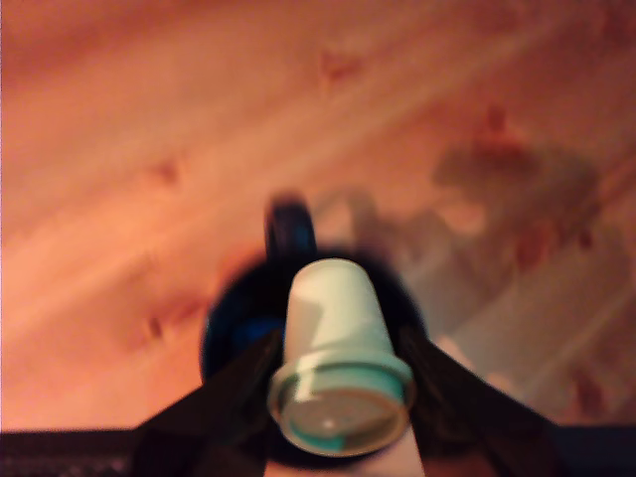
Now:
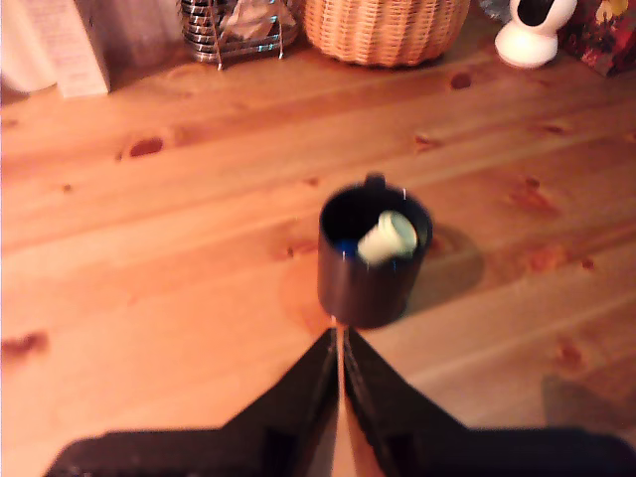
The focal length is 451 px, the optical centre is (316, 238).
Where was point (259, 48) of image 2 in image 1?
out of view
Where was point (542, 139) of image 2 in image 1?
[497, 36]
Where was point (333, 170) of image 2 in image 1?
[199, 142]
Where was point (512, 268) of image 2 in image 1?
[495, 271]
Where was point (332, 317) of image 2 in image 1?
hidden
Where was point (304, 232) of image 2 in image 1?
[172, 282]
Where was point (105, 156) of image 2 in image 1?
out of view
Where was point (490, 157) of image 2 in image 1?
[434, 78]
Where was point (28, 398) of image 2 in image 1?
out of view
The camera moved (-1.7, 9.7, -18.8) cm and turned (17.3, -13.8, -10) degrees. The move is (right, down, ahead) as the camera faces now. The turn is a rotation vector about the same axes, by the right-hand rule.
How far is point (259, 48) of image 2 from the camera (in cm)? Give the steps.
Same point in image 1: out of view, so can't triangulate
Depth by eye ≈ 60.0 cm
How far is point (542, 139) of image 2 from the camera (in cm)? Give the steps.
Same point in image 1: (497, 36)
Lens distortion: small
Without the rotation = (497, 36) rotated by (-17.3, 13.8, 10) degrees = (642, 212)
Parallax in x = 642 − 542 = 100 px
Pixels from centre = 642 − 316 = 326 px
Depth = (focal length × move right − pixels from centre × move ahead) ÷ parallax = (451 × (-1.7) − 326 × (-18.8)) ÷ 100 = (-766.7 − (-6128.8)) ÷ 100 = 5362.1 ÷ 100 = 53.6 cm
